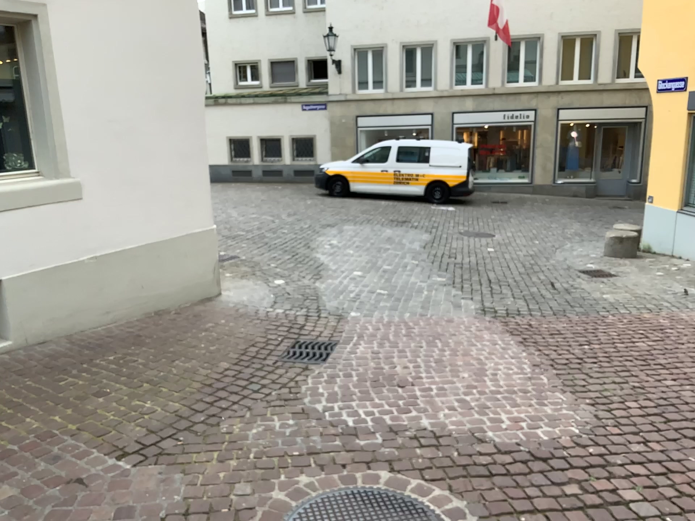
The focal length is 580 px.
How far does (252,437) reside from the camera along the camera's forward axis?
3.26 meters

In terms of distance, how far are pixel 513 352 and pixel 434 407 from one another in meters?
1.37

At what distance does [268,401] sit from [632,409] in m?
2.30

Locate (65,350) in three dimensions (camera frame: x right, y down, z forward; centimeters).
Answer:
(-220, 71, 463)

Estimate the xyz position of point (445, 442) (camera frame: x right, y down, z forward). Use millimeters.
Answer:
(573, 1004, 3219)

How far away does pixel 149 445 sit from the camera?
3.15 m

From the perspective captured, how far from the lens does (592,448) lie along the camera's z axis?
10.4 ft

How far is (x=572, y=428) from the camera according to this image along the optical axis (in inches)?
133

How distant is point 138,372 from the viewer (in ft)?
13.8

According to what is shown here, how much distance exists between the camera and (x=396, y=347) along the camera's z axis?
487 cm

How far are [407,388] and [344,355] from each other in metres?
0.79

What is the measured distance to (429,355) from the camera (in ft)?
15.3

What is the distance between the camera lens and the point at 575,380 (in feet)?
13.7

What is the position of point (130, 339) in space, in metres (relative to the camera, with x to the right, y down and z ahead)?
(-1.79, 0.66, 4.92)

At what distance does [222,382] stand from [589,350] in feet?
9.90

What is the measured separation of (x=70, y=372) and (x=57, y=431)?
96 centimetres

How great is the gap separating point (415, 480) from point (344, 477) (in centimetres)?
34

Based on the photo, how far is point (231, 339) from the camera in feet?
16.3
